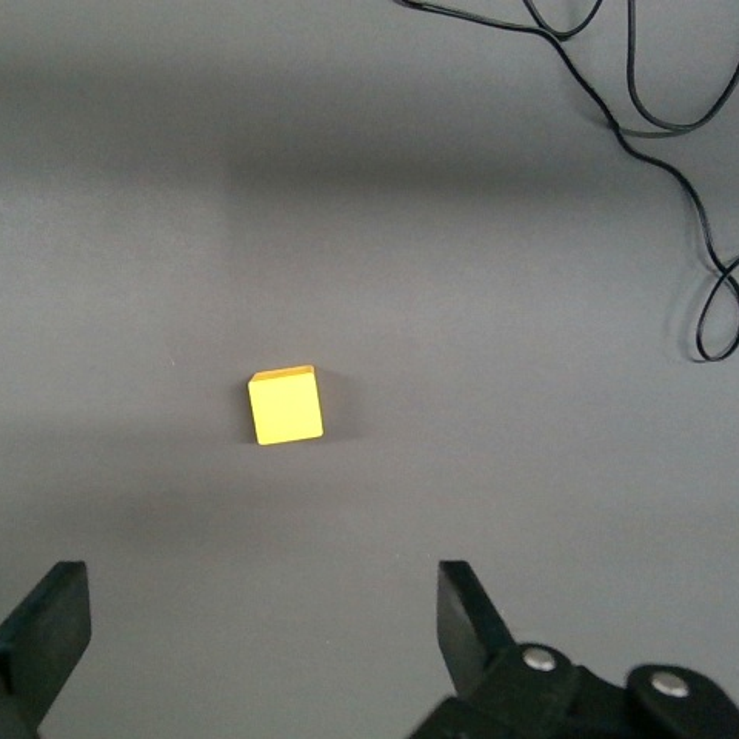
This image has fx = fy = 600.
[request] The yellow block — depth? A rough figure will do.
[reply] The distance between the lens and the yellow block is 448 millimetres.
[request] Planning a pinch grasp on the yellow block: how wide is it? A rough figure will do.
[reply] The yellow block measures 49 millimetres across.
